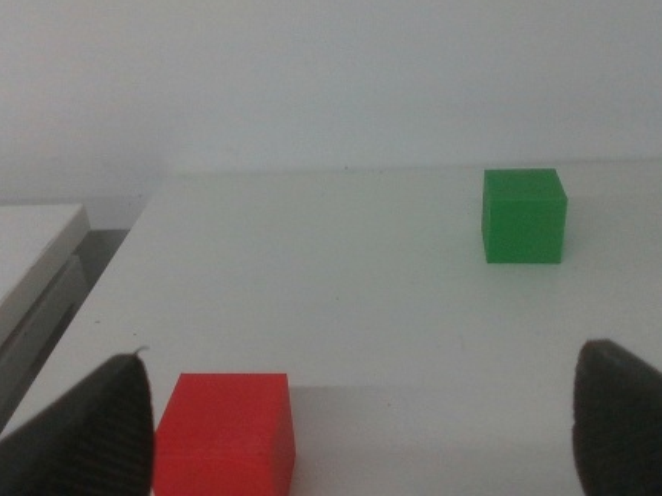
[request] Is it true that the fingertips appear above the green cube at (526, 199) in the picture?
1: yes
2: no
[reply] 2: no
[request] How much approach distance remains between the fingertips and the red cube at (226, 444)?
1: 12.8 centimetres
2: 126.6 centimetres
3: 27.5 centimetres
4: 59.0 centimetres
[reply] 1: 12.8 centimetres
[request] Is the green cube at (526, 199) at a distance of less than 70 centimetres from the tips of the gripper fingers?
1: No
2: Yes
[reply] 2: Yes
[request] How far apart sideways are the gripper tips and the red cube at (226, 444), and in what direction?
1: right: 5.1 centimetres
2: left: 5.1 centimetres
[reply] 2: left: 5.1 centimetres
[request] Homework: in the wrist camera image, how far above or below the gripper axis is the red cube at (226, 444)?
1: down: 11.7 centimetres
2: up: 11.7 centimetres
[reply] 1: down: 11.7 centimetres
